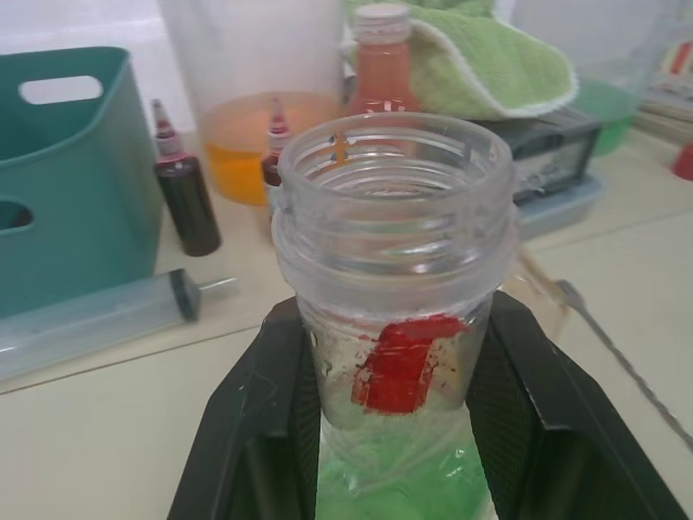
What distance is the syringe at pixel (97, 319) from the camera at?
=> Around 0.307 metres.
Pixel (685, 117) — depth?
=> It's about 0.500 metres away.
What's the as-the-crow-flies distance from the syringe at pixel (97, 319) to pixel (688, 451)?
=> It's about 0.388 metres.
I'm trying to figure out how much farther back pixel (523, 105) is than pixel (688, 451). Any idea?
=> Just about 0.101 metres.
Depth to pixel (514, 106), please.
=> The depth is 0.337 metres.
